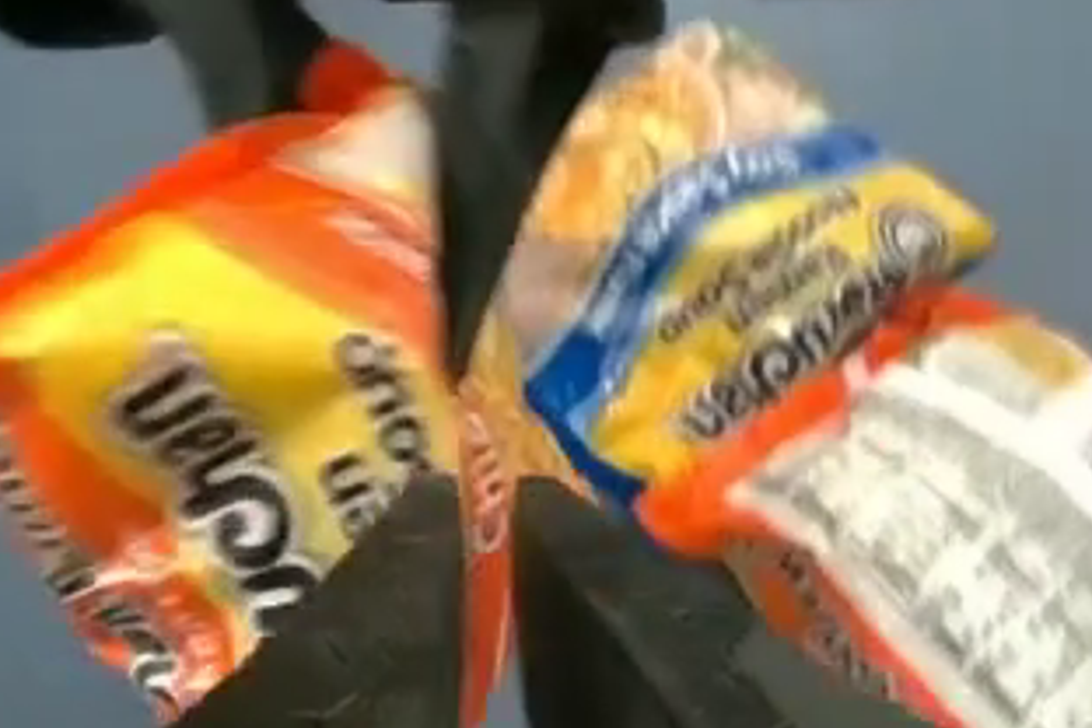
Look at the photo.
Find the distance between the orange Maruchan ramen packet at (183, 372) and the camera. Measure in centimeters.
I'd say 13.6 cm.

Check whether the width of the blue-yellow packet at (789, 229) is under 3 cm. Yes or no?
No.

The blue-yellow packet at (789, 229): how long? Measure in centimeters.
12.2 cm.

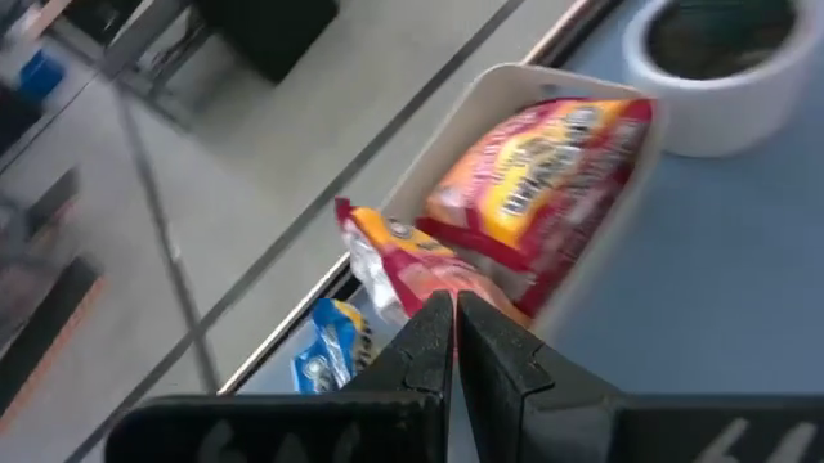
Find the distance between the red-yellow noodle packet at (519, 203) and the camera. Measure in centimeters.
I'd say 24.2 cm.

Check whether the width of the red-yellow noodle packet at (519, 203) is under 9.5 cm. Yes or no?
No.

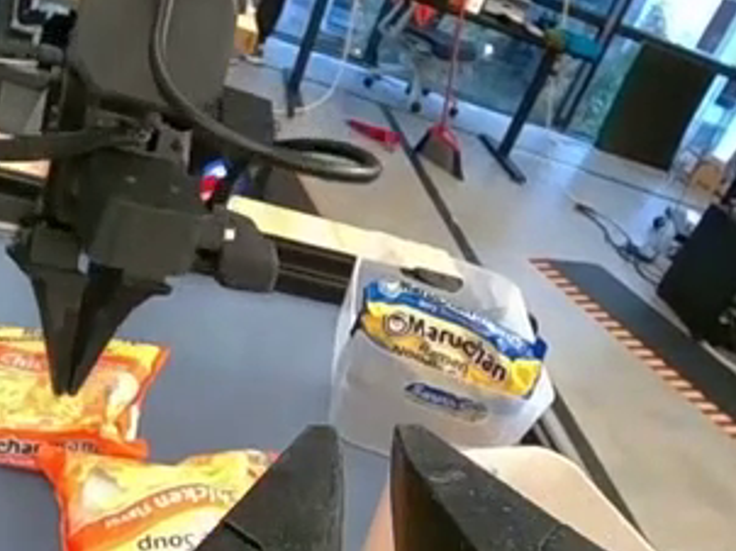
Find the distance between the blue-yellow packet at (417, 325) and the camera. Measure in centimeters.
I'd say 50.5 cm.

